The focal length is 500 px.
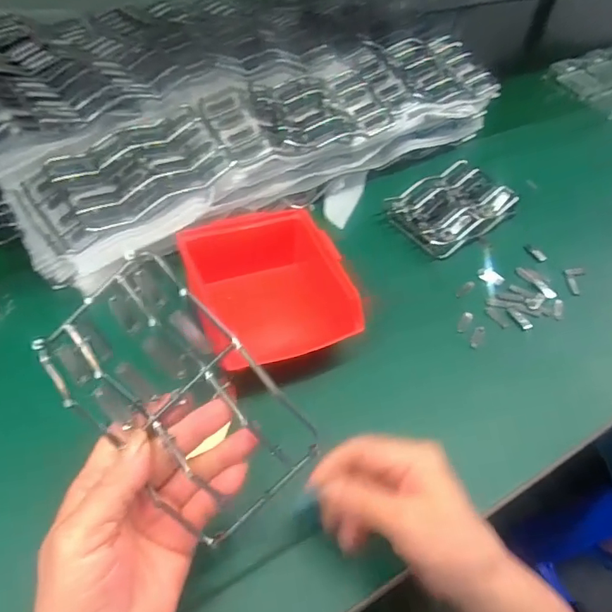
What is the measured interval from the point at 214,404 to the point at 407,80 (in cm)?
51.3

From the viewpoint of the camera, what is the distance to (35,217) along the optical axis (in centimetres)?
46.1

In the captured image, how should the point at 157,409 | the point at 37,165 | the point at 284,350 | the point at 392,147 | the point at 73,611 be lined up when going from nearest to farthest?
1. the point at 73,611
2. the point at 157,409
3. the point at 284,350
4. the point at 37,165
5. the point at 392,147

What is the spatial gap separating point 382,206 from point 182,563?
1.426 ft

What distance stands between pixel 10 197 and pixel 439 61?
52.7cm

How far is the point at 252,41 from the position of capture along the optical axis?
0.58 m

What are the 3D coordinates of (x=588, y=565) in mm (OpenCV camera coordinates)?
(562, 518, 925)

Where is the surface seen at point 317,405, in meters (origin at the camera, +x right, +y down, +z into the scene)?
(0.011, 0.095, 0.460)

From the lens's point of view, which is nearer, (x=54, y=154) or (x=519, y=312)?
(x=54, y=154)

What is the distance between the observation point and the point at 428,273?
536mm

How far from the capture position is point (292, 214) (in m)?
0.47

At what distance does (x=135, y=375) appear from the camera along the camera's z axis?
275 mm

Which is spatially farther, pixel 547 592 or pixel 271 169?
pixel 271 169

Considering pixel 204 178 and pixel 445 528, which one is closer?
pixel 445 528

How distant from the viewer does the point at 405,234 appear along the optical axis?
0.57 metres

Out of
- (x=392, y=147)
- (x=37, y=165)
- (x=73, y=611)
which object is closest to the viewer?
(x=73, y=611)

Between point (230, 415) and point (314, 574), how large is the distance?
174 mm

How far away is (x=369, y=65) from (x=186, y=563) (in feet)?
1.87

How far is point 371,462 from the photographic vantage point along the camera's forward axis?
0.30 metres

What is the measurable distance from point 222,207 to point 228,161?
4.3 centimetres

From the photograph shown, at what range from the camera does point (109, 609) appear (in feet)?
0.75

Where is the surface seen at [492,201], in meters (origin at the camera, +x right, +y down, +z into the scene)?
(0.225, -0.123, 0.604)

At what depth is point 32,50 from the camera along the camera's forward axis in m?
0.57
